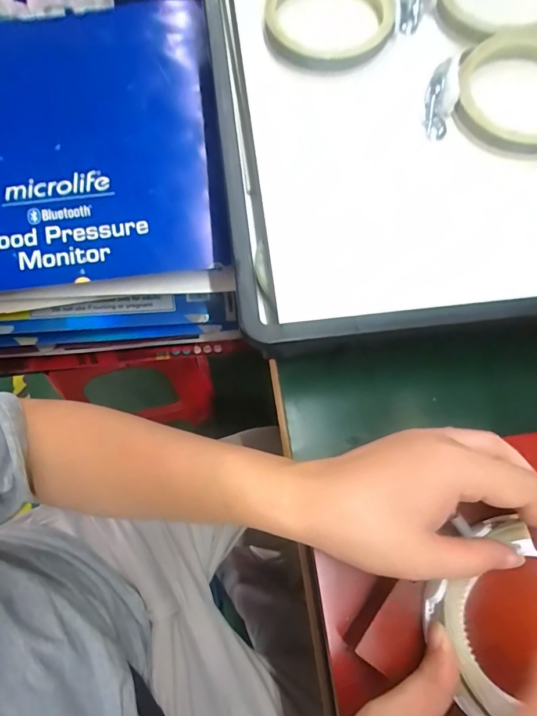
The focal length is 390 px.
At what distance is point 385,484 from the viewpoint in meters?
0.209

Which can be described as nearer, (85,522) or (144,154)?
(85,522)

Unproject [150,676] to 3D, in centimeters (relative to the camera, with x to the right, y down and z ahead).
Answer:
(-12.9, 34.9, 35.0)

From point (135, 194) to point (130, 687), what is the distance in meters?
0.514

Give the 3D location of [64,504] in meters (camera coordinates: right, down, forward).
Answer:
(-0.166, 0.121, 0.284)

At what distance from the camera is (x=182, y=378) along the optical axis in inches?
37.46

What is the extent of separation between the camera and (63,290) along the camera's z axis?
0.440 m

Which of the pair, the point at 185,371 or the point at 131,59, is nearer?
the point at 131,59

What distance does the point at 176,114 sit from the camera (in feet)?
1.730

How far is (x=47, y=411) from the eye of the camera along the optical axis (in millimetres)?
286

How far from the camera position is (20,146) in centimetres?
48.2

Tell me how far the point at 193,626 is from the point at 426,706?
1.107 feet

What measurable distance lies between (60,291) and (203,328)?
17.1 cm

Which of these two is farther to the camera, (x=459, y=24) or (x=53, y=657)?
(x=459, y=24)

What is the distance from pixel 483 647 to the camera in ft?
0.705

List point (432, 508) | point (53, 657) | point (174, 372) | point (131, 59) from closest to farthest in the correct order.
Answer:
point (432, 508) < point (53, 657) < point (131, 59) < point (174, 372)

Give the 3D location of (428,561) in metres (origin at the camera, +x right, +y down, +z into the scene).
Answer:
(0.086, 0.113, 0.201)

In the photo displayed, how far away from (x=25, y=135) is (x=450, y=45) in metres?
0.452

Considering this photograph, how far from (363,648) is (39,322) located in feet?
1.603

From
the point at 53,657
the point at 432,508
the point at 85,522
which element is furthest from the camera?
the point at 85,522

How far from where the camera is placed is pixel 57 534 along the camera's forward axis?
16.59 inches

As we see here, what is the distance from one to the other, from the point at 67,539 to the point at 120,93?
52.2 centimetres

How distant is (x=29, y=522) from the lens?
0.431 meters
